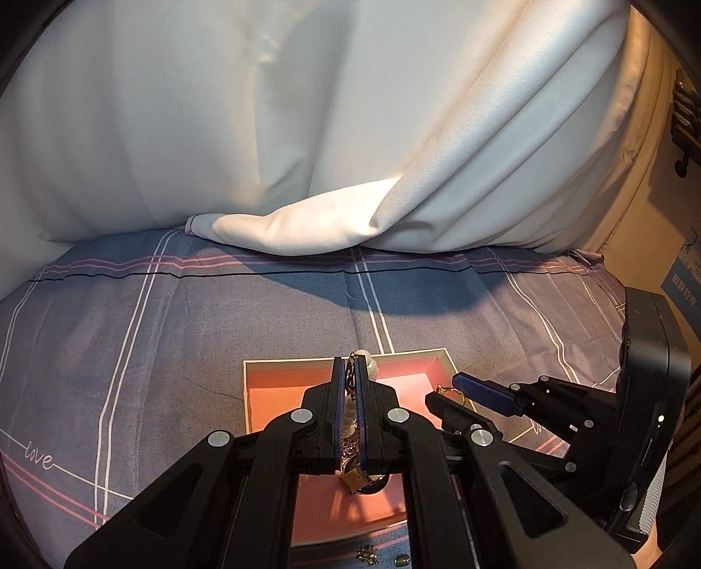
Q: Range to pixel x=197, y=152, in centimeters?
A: 25.3 cm
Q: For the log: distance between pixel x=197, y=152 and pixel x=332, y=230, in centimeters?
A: 19.9 cm
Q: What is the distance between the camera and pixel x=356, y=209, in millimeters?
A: 263 mm
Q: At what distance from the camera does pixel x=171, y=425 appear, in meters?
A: 0.188 m
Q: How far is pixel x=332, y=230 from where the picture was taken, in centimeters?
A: 26.7 cm
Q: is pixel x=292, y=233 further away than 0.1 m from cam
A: yes
